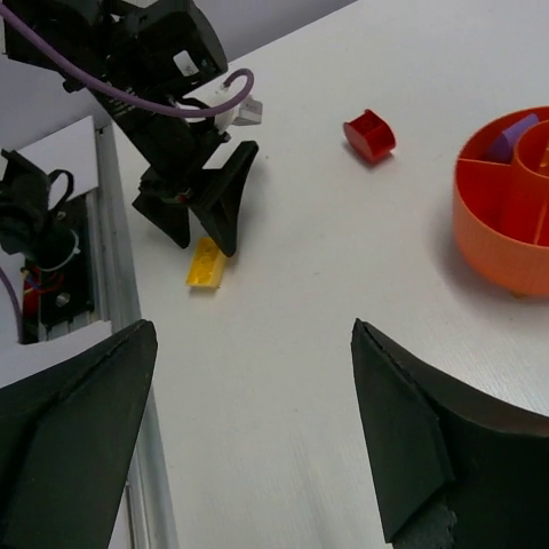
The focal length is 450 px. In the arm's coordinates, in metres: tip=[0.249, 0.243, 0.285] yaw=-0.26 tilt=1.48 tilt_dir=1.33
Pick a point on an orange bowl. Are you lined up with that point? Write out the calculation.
Orange bowl: pixel (527, 268)
Spot straight below the gripper: (353, 479)
Error right in the picture ≈ 0.156 m
Error up in the picture ≈ 0.132 m
Picture right, in the arm's axes = (cos(yaw), sin(yaw)) = (cos(-0.26), sin(-0.26)) = (0.966, -0.257)
Picture up, in the arm's axes = (-sin(yaw), cos(yaw)) = (0.257, 0.966)
Move = error right × picture right + error up × picture up = 0.156 × (0.966, -0.257) + 0.132 × (0.257, 0.966) = (0.185, 0.087) m
New position = tip + move = (0.249, 0.243) + (0.185, 0.087) = (0.434, 0.330) m
Distance to move = √(0.185² + 0.087²) = 0.204 m
Lined up (within 0.02 m)? 0.204 ≥ 0.02, so no
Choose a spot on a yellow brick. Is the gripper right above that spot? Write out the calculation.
Yellow brick: pixel (209, 262)
Spot straight below the gripper: (353, 479)
Error right in the picture ≈ -0.136 m
Error up in the picture ≈ 0.229 m
Picture right, in the arm's axes = (cos(yaw), sin(yaw)) = (cos(-0.26), sin(-0.26)) = (0.966, -0.257)
Picture up, in the arm's axes = (-sin(yaw), cos(yaw)) = (0.257, 0.966)
Move = error right × picture right + error up × picture up = -0.136 × (0.966, -0.257) + 0.229 × (0.257, 0.966) = (-0.073, 0.256) m
New position = tip + move = (0.249, 0.243) + (-0.073, 0.256) = (0.176, 0.499) m
Distance to move = √((-0.073)² + 0.256²) = 0.266 m
Lined up (within 0.02 m)? 0.266 ≥ 0.02, so no
